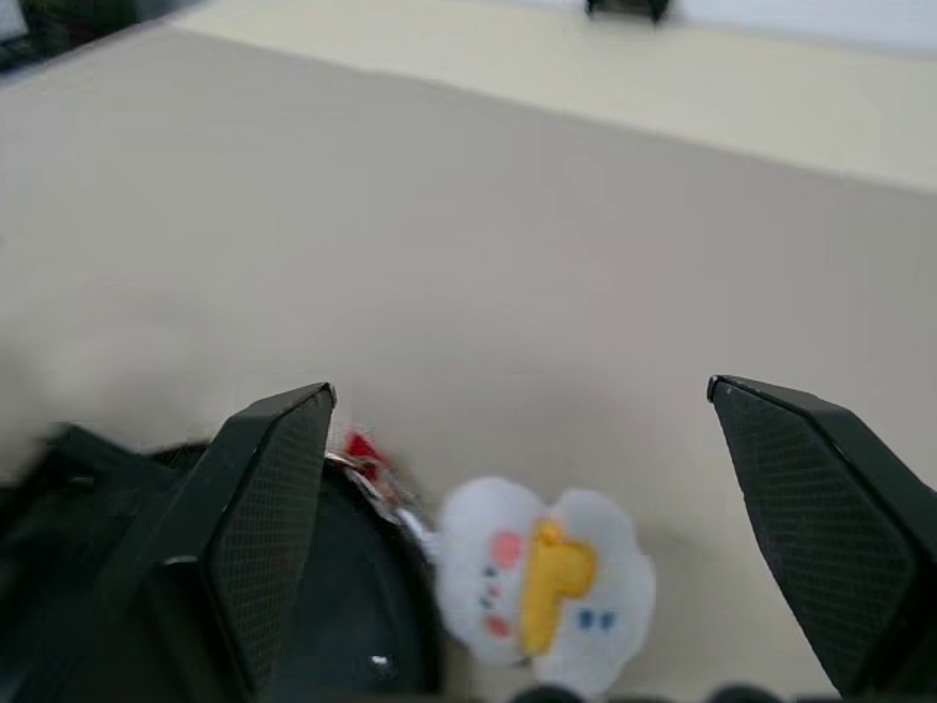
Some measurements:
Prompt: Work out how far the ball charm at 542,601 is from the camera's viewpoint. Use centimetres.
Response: approx. 15.5 cm

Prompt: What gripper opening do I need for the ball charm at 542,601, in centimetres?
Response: approx. 4.5 cm

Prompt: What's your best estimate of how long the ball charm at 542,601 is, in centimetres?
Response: approx. 6.3 cm

